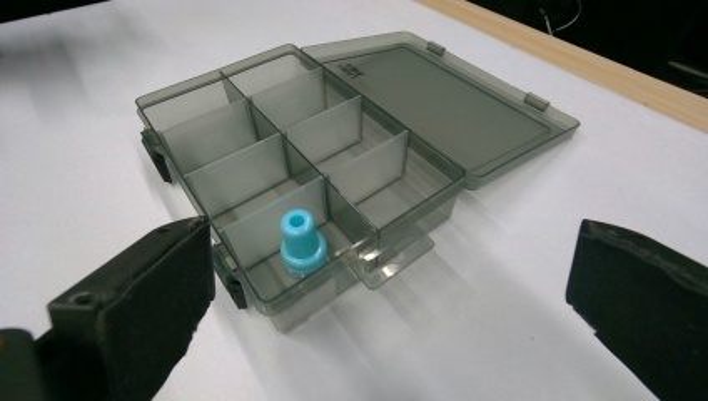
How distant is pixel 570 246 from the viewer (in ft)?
0.721

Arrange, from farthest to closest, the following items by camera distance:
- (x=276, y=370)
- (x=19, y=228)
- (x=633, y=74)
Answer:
(x=633, y=74)
(x=19, y=228)
(x=276, y=370)

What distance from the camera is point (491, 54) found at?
37.2 centimetres

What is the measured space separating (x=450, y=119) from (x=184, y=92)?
0.207 m

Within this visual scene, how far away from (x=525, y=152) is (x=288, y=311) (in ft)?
0.638

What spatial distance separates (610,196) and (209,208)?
0.872 ft

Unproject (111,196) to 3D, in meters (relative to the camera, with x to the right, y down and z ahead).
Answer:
(-0.171, -0.003, 0.255)

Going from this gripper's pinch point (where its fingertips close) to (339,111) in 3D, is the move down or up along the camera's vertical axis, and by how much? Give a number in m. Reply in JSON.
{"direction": "up", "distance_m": 0.068}

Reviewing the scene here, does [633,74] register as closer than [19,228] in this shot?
No

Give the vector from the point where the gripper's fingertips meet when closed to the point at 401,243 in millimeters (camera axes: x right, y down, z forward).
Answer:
(15, 15, 70)

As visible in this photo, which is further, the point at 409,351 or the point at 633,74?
the point at 633,74

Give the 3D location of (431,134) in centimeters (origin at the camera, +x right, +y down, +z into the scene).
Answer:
(6.1, -5.1, 28.4)

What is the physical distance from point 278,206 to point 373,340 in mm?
85

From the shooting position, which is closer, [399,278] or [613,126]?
[399,278]

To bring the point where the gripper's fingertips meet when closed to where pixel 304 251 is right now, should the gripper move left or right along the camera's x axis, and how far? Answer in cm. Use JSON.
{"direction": "left", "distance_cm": 3.5}

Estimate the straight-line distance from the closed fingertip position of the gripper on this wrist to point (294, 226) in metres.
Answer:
0.091

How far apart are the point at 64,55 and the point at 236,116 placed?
0.935 feet

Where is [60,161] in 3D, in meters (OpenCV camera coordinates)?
(-0.227, -0.030, 0.279)

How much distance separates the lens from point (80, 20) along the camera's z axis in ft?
1.486

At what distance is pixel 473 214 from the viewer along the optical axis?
0.780 ft

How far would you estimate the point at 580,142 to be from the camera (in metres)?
0.280

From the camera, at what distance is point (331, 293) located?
19.2cm

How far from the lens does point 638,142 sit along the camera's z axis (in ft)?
0.909

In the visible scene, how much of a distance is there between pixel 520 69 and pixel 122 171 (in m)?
0.362

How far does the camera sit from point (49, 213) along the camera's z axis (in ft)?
0.806

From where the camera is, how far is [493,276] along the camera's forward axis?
208mm

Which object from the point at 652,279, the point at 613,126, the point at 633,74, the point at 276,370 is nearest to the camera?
the point at 652,279
